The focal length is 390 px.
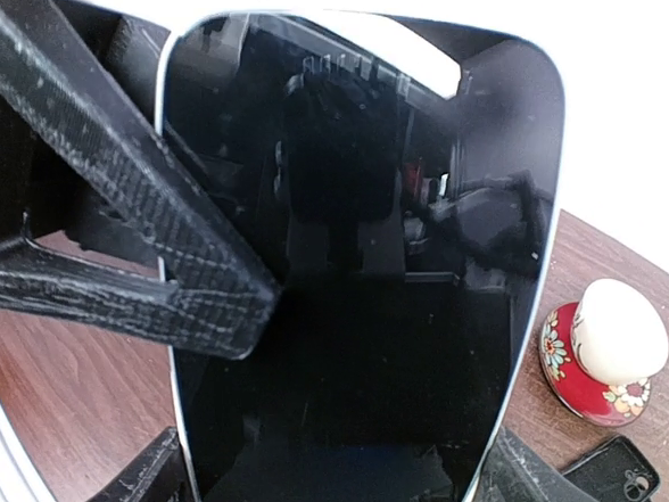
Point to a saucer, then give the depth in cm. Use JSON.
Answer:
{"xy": [568, 385], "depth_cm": 32.6}

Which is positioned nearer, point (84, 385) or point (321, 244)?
point (321, 244)

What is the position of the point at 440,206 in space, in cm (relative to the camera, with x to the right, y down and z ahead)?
(1.7, -0.7, 6.1)

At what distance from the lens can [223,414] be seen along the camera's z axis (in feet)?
0.235

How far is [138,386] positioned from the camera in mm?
299

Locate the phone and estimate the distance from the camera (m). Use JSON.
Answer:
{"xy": [357, 257], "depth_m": 0.064}

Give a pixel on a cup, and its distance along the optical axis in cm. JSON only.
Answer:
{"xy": [619, 330], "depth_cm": 30.2}

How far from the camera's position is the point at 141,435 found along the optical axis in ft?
0.882

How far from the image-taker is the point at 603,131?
469 millimetres

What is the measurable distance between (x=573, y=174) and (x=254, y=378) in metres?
0.634

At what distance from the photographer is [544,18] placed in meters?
0.435

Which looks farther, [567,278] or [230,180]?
[567,278]

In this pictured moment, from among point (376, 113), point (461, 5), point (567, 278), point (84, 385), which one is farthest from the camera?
point (461, 5)

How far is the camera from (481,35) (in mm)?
51

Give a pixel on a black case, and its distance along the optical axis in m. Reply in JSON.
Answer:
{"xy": [613, 472], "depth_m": 0.255}

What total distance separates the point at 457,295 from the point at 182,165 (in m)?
0.052

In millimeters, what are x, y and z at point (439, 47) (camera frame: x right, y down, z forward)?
(16, -31, 53)

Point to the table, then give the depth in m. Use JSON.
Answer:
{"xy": [63, 404], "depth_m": 0.272}

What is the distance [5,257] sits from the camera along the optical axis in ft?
0.197

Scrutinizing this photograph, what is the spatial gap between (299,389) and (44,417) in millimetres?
341

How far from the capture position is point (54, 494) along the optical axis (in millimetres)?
214

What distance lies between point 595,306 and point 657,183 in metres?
0.321
